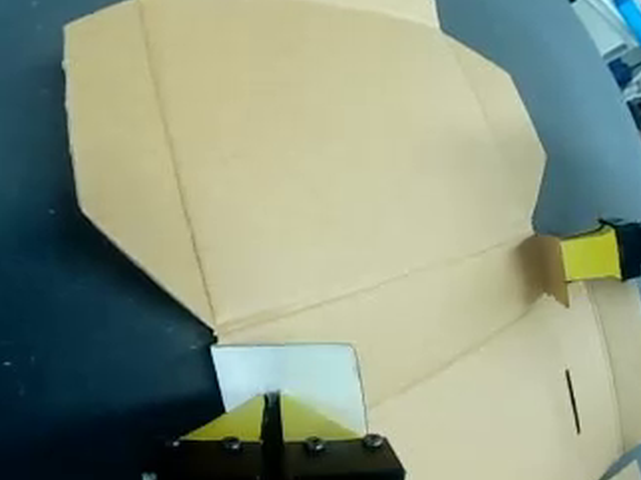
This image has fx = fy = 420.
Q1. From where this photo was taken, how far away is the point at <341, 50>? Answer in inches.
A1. 7.3in

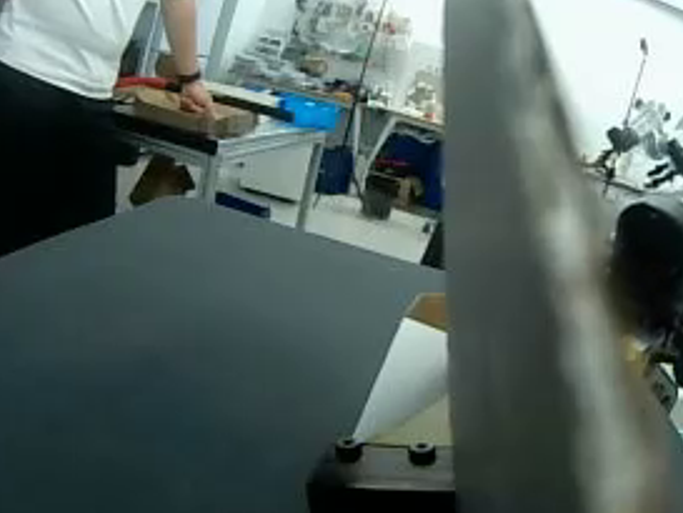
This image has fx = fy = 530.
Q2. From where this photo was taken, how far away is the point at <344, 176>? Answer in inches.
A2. 163.6in

